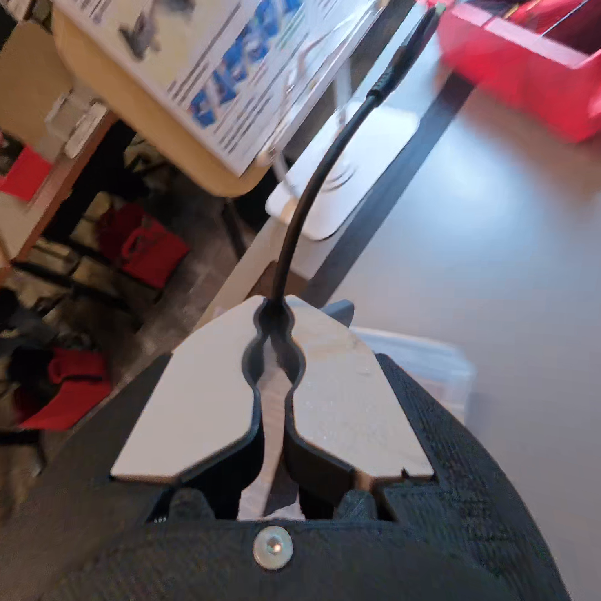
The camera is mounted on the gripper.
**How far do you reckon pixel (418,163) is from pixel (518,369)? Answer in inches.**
11.9 in

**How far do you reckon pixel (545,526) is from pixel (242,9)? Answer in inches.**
22.2 in

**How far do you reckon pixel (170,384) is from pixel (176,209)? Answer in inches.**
86.6 in

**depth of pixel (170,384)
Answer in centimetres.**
8.1 cm

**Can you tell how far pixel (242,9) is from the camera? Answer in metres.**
0.353 m

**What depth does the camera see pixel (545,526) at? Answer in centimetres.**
29.0 cm

